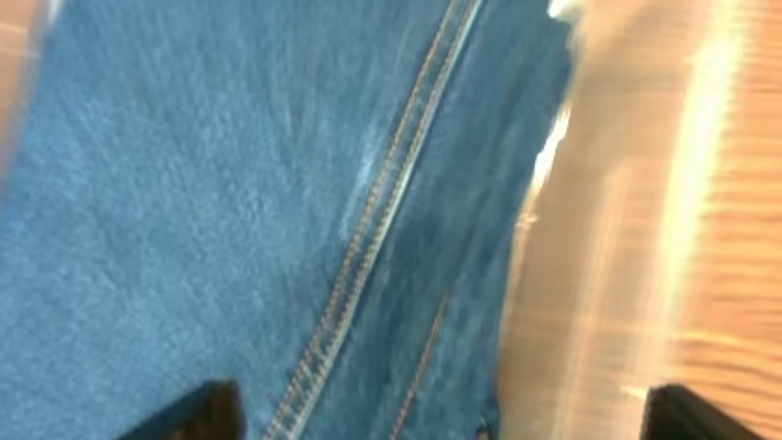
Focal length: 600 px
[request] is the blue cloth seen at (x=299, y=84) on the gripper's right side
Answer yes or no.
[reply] no
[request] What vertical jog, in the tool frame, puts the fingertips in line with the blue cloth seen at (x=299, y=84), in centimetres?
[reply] Move the gripper 2.2 centimetres up.
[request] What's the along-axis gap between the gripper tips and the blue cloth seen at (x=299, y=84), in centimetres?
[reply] 12.2 centimetres ahead.
